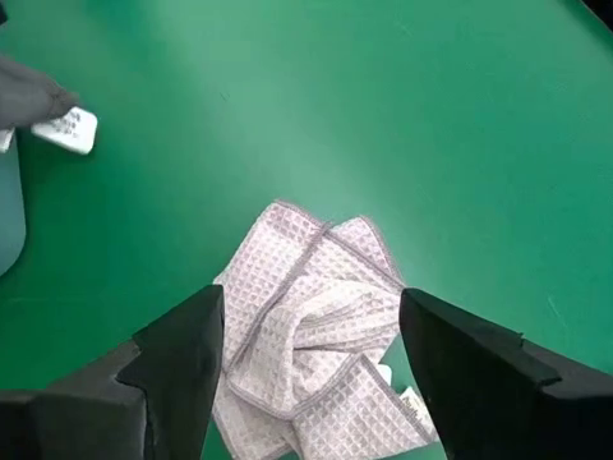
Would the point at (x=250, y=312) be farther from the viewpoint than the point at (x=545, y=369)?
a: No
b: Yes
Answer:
b
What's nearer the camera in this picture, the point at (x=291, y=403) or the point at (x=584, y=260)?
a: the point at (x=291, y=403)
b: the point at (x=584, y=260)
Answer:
a
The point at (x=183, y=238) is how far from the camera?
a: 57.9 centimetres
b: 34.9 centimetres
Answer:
b
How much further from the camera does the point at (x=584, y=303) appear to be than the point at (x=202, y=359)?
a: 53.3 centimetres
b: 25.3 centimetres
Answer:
b
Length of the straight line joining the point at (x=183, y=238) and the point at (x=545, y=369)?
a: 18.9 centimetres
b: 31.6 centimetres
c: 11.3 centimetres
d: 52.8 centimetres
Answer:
b
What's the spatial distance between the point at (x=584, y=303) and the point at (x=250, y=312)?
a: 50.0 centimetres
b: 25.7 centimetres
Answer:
b
